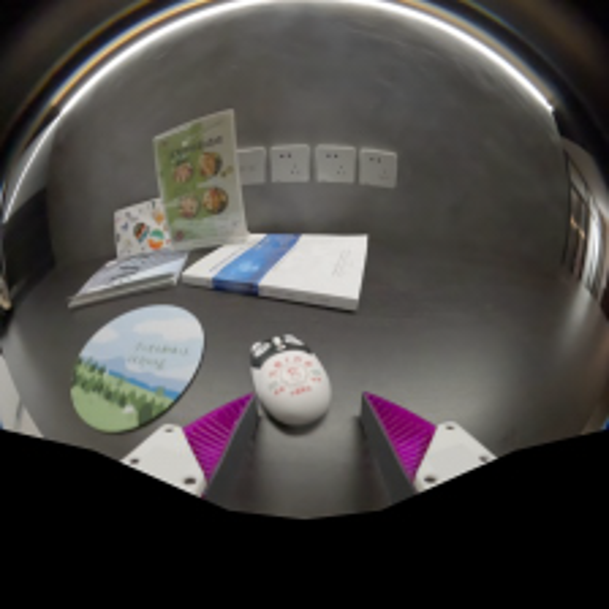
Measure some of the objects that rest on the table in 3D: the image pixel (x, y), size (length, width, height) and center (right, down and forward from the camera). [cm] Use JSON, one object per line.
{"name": "white computer mouse", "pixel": [289, 381], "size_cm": [9.0, 5.7, 3.7], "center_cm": [-1.6, 6.6, 20.1]}

